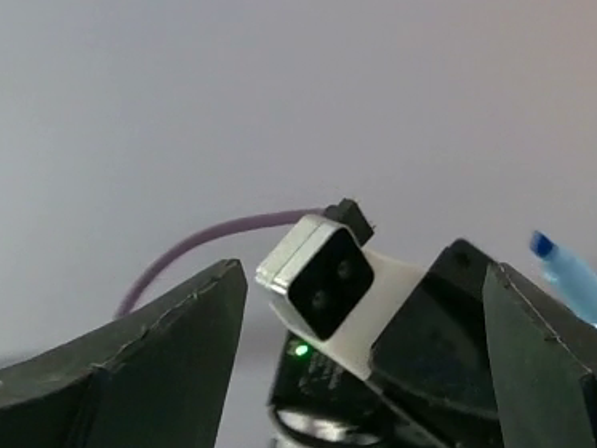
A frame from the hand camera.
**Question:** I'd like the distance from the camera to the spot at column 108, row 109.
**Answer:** Around 79.1 centimeters.

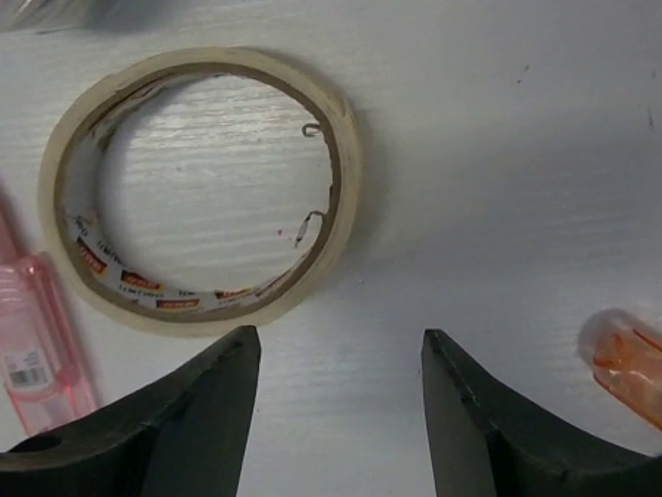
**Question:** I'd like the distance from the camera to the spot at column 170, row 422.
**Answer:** Around 8.5 centimeters.

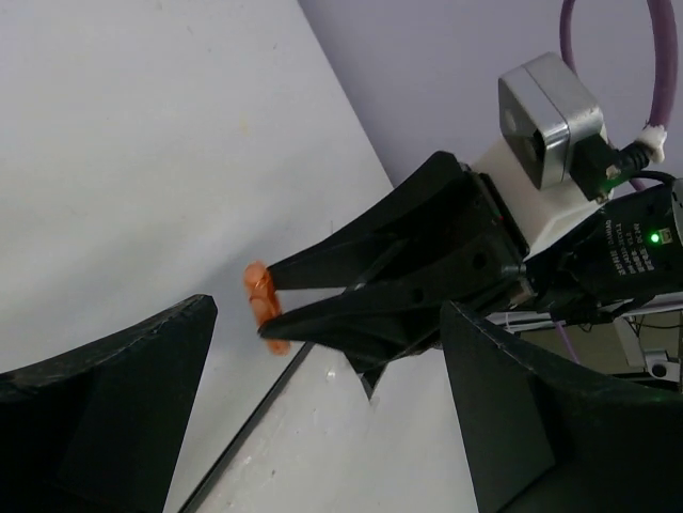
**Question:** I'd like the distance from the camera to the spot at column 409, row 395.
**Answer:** Around 64.6 centimeters.

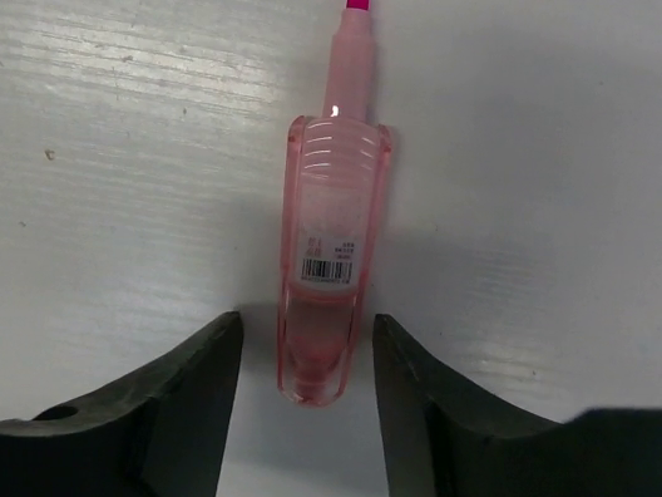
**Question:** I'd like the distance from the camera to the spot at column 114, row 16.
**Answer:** Around 12.5 centimeters.

